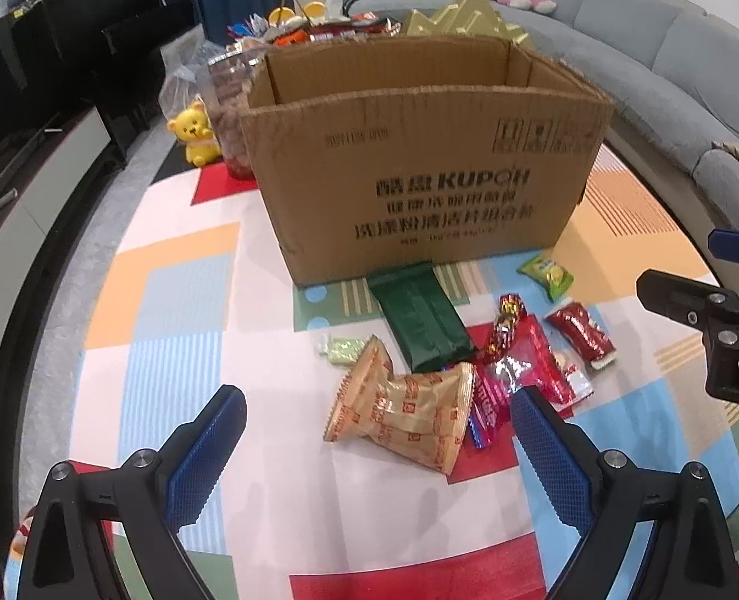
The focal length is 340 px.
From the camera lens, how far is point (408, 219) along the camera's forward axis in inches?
8.44

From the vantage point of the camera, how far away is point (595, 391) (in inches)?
7.72

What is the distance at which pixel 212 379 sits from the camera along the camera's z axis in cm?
22.5

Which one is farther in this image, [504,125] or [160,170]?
[160,170]

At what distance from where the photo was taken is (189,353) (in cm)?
23.7

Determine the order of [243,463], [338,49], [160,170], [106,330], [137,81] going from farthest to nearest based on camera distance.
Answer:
[137,81] > [160,170] > [106,330] > [338,49] > [243,463]

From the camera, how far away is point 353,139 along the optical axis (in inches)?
6.22

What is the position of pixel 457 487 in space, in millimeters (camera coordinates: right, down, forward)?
(52, 112, 175)

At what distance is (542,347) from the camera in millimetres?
188

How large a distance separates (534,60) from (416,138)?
0.175m

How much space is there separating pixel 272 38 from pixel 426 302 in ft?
1.782

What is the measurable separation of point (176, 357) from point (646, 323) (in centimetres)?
39.5

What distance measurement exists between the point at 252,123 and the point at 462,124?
107 mm

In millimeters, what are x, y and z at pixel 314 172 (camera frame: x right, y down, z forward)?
(-30, -68, 171)

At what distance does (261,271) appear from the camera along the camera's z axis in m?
0.278

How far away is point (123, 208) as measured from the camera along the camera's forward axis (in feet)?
3.478

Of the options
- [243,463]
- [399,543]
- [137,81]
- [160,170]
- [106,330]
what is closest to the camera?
[399,543]

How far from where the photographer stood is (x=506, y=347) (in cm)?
21.1

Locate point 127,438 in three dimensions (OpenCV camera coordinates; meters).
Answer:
(-0.189, 0.108, 0.197)

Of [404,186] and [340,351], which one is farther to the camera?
[340,351]

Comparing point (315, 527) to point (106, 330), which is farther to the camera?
point (106, 330)

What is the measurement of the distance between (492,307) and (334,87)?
0.228m
